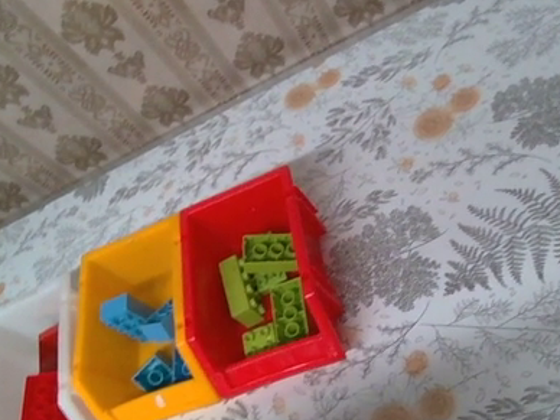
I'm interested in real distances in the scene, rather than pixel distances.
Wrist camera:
line length the spot at pixel [71, 354] to the spot at pixel [241, 88]: 0.40 meters
line length the spot at pixel [540, 7] to the spot at pixel [492, 311]: 0.35 meters
line length the spot at pixel [165, 208] to the spot at pixel [485, 3]: 0.44 meters
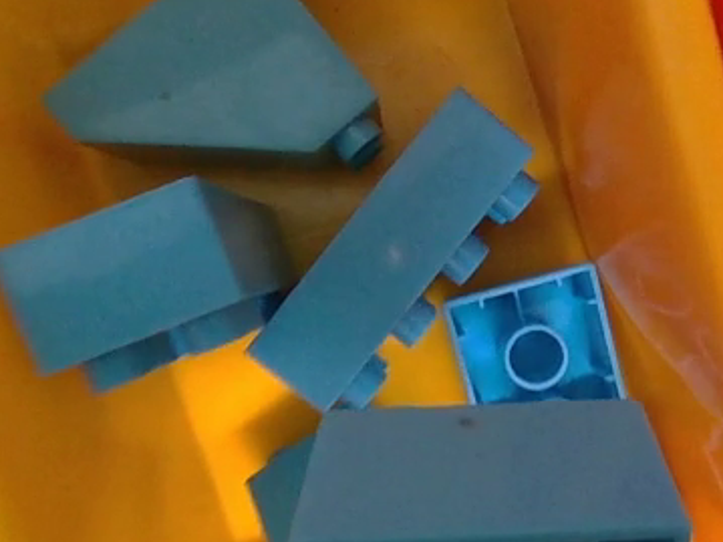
line length the spot at pixel [695, 138] to the spot at pixel [127, 115]: 0.10 meters
line length the spot at pixel [3, 281] to the spot at pixel [500, 458]: 0.08 meters
line length the spot at pixel [200, 444] to the spot at pixel [711, 220]: 0.12 meters
